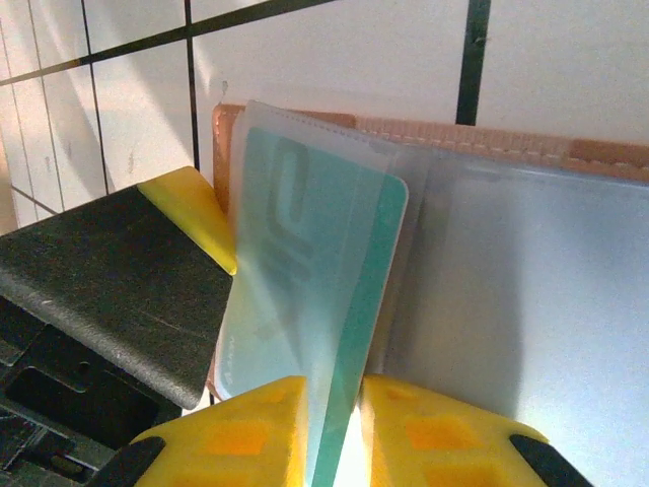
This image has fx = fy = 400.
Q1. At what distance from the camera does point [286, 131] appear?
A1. About 4.0 inches

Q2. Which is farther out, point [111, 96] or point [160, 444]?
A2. Point [111, 96]

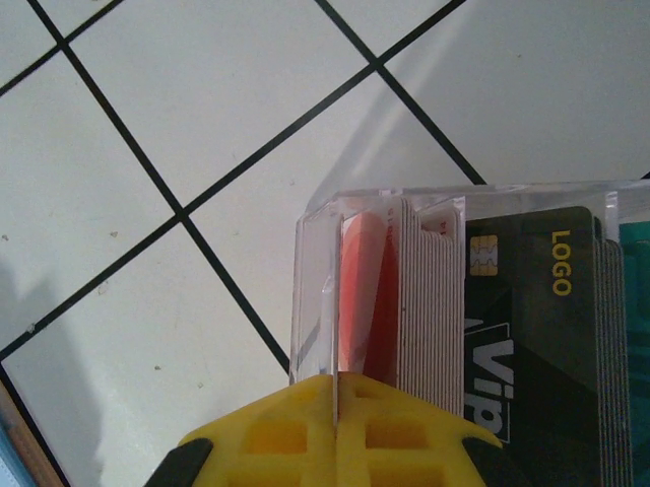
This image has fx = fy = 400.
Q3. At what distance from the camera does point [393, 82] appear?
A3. About 6.3 inches

